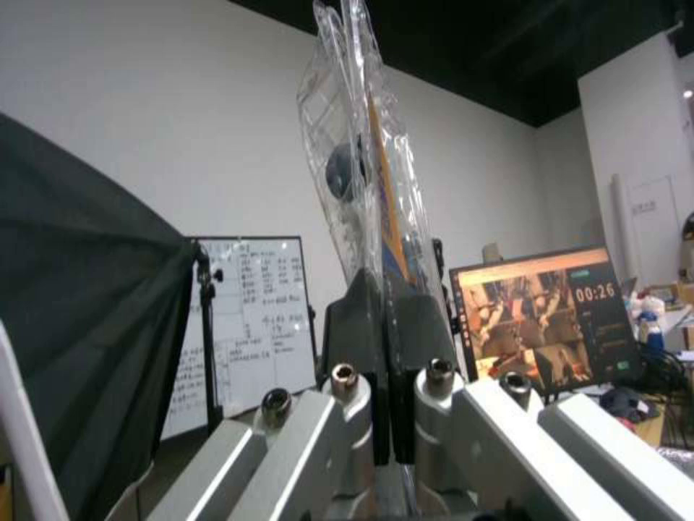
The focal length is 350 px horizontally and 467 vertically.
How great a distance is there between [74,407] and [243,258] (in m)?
1.555

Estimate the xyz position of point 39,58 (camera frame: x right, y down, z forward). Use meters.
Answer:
(-1.539, -0.781, 1.747)

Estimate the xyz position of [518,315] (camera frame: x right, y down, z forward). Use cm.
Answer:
(54.5, 11.7, 109.3)

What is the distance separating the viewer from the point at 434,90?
370.0 centimetres

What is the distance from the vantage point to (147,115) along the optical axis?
2.018m

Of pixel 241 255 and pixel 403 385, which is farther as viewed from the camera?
pixel 241 255

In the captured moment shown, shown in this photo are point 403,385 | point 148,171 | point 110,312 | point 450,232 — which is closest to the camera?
point 403,385

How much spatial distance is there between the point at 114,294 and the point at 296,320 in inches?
66.31

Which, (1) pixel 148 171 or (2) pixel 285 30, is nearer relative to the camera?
(1) pixel 148 171

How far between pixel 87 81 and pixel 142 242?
1.649m

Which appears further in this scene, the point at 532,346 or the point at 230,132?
the point at 230,132

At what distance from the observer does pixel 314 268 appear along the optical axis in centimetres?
257.1

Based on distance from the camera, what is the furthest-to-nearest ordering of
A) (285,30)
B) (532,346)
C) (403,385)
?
1. (285,30)
2. (532,346)
3. (403,385)

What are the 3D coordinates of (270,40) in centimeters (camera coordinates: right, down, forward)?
(-55.7, -126.5, 261.9)

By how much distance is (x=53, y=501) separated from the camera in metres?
0.555

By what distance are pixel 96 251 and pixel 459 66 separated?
4218 millimetres

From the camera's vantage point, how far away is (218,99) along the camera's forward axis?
2302mm

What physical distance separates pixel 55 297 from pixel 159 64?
1874 mm

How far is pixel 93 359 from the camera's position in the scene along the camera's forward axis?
2.222ft

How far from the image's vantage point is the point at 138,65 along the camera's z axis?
6.667 ft

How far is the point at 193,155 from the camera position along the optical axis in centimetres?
214.9

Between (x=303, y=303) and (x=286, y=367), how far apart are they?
34.5cm

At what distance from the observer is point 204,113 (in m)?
2.227
